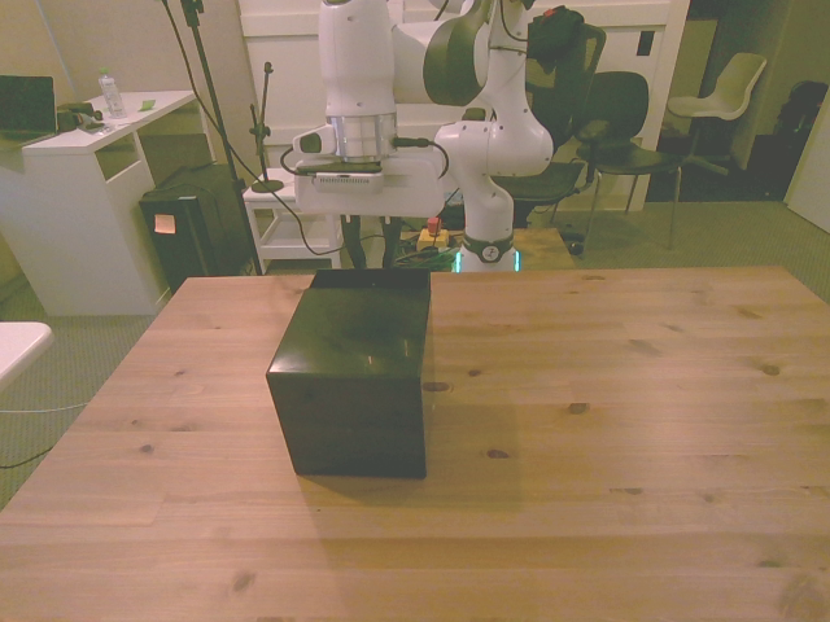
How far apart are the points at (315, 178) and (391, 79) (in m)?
0.158
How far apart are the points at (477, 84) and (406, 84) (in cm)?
8.8
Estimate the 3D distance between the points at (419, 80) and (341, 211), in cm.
18.9
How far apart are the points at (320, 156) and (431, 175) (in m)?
0.140
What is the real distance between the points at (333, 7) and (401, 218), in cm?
24.8
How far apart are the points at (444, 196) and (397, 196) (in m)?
0.060
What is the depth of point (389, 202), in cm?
64.6
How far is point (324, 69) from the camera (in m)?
0.580
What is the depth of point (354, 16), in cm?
54.3
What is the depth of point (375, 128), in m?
0.594
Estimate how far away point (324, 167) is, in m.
0.646
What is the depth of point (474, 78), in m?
0.604
